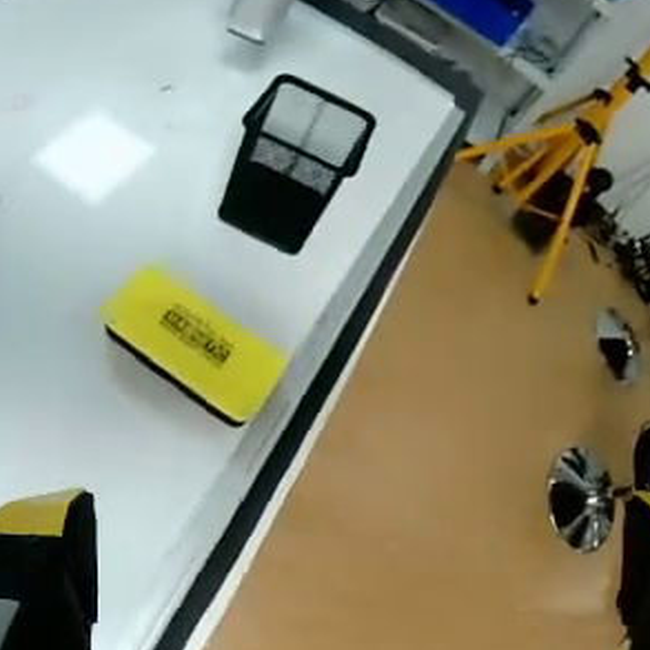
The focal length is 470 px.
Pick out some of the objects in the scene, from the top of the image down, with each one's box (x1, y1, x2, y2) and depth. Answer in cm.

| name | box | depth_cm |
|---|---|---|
| black mesh pen holder | [220, 75, 375, 255] | 33.7 |
| yellow whiteboard eraser | [100, 266, 288, 426] | 25.8 |

